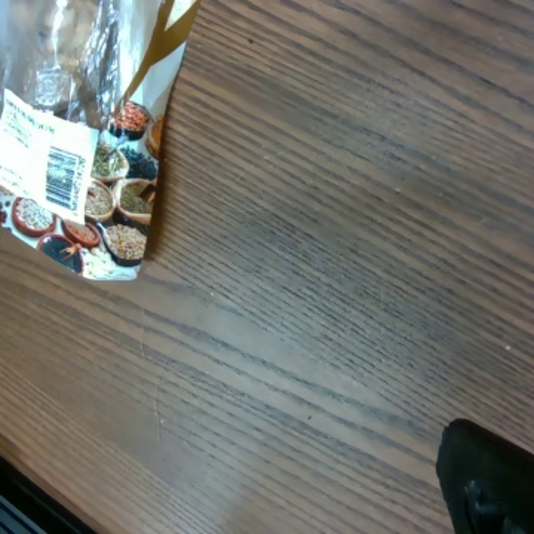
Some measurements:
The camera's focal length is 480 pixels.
### Should the camera swing right or left to bring the snack bag located at 12,119 toward the centre of the view?
Left.

### If this photo were flipped vertically, which side would the snack bag located at 12,119 be on, left or right?
Left.

